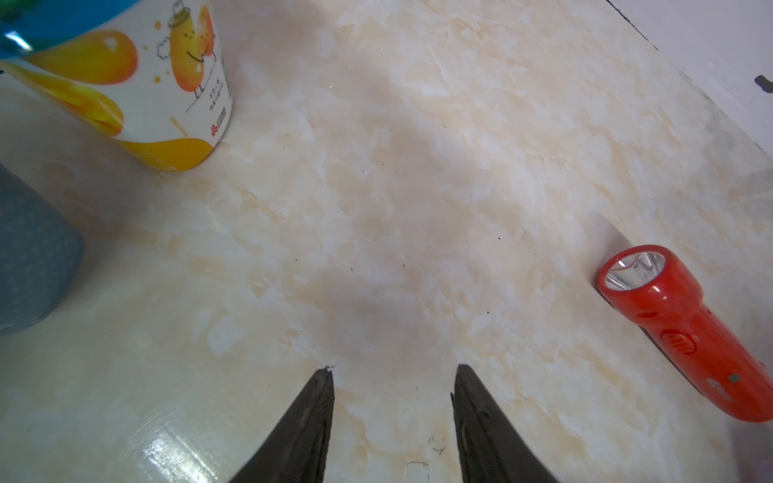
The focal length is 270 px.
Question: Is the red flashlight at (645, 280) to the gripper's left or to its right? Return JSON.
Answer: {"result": "right"}

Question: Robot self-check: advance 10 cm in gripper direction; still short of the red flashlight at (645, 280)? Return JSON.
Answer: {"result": false}

